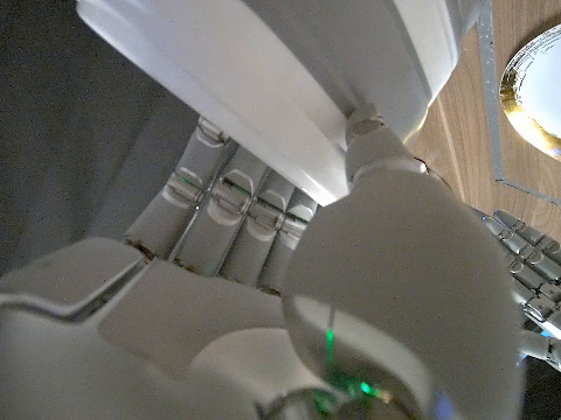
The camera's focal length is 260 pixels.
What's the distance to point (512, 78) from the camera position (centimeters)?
around 40.3 centimeters
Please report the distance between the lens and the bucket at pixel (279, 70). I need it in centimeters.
around 9.6 centimeters
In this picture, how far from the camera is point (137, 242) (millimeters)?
around 87 millimeters
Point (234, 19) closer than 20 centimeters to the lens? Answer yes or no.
yes
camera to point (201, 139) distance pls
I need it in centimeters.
around 11.1 centimeters
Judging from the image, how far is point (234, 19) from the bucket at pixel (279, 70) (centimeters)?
around 2.1 centimeters
